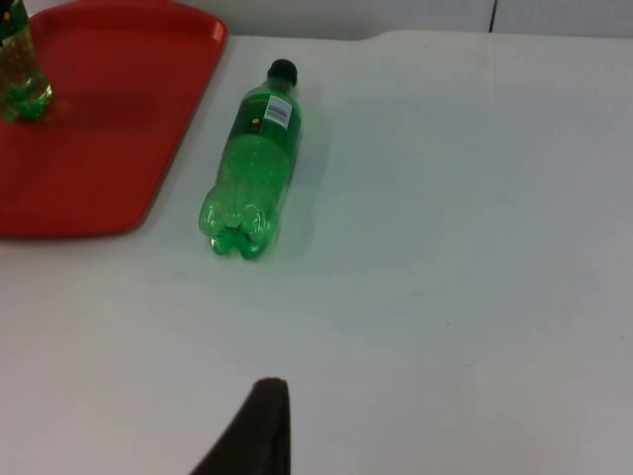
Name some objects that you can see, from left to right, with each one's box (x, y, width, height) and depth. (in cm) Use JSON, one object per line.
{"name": "red tray", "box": [0, 0, 226, 238], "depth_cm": 68.0}
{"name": "green plastic bottle", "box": [199, 59, 103, 200], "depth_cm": 47.9}

